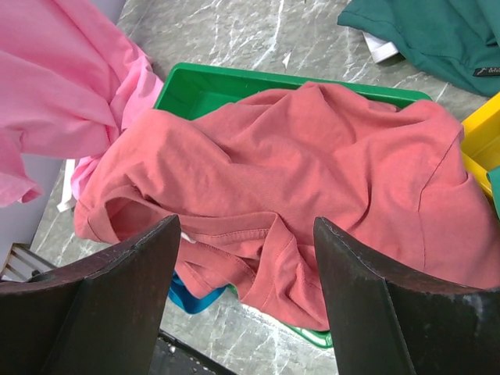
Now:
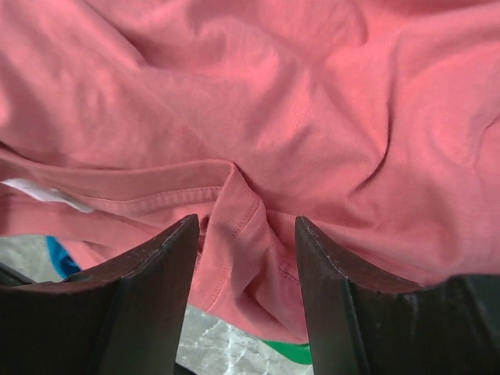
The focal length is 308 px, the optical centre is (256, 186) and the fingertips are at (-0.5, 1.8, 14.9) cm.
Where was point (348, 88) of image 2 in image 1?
[345, 169]
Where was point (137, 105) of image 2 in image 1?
[225, 182]
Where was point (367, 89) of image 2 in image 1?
[354, 169]
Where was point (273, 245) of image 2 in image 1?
[301, 262]
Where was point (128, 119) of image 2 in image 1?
[220, 190]
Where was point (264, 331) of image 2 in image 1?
[297, 319]
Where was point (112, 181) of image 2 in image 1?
[209, 224]
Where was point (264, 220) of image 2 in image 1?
[295, 247]
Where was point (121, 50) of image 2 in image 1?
[220, 155]
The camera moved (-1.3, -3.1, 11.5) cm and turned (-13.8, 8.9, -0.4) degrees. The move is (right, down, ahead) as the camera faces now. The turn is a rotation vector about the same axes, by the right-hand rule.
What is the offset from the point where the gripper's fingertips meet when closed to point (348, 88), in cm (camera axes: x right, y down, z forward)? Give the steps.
In image 1: (345, 169)
Lens distortion: small
Corrected for the turn = (345, 169) rotated by (13.8, -8.9, 0.4) degrees = (298, 94)
Parallax in x = 298 - 348 = -50 px
Pixels from centre = 298 - 256 = 42 px
Depth = (focal length * move right - pixels from centre * move ahead) / parallax = (308 * (-1.3) - 42 * 11.5) / (-50) = (-400.4 - 483) / (-50) = -883.4 / (-50) = 17.7 cm
Right of the camera = (x - centre x) * depth / focal length = (348 - 256) * 17.7 / 308 = 5.3 cm
Down from the camera = (y - centre y) * depth / focal length = (88 - 186) * 17.7 / 308 = -5.6 cm
Offset = (right, down, depth) - fingertips = (5.3, -5.6, 17.7) - (-0.5, 1.8, 14.9) = (5.8, -7.4, 2.8) cm
Would the fingertips close on that exact spot? no
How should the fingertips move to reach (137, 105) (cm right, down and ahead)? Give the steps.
In image 1: (225, 182)
Lens distortion: small
Corrected for the turn = (225, 182) rotated by (13.8, -8.9, 0.4) degrees = (174, 104)
Parallax in x = 174 - 137 = 37 px
Pixels from centre = 174 - 256 = -82 px
Depth = (focal length * move right - pixels from centre * move ahead) / parallax = (308 * (-1.3) - (-82) * 11.5) / 37 = (-400.4 - (-943)) / 37 = 542.6 / 37 = 14.7 cm
Right of the camera = (x - centre x) * depth / focal length = (137 - 256) * 14.7 / 308 = -5.7 cm
Down from the camera = (y - centre y) * depth / focal length = (105 - 186) * 14.7 / 308 = -3.9 cm
Offset = (right, down, depth) - fingertips = (-5.7, -3.9, 14.7) - (-0.5, 1.8, 14.9) = (-5.2, -5.7, -0.2) cm
Would the fingertips close on that exact spot? no
